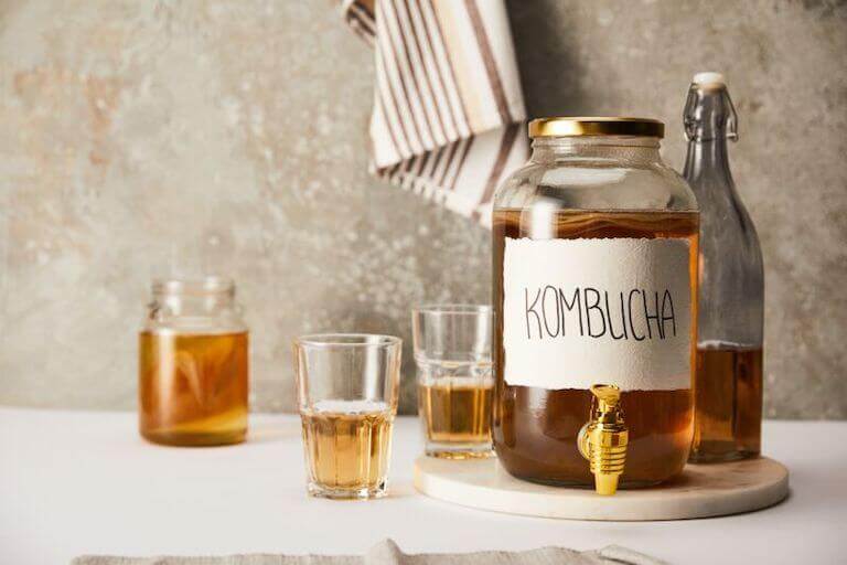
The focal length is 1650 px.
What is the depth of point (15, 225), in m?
1.74
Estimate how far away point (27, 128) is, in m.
1.73
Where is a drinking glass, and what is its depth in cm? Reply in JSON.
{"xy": [347, 411], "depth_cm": 129.0}
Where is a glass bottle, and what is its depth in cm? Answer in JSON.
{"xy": [724, 285], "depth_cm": 143.6}
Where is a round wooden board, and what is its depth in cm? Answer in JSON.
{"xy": [620, 505], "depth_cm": 121.9}
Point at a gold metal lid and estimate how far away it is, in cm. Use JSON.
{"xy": [596, 127], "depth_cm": 124.0}
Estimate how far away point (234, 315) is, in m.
1.57
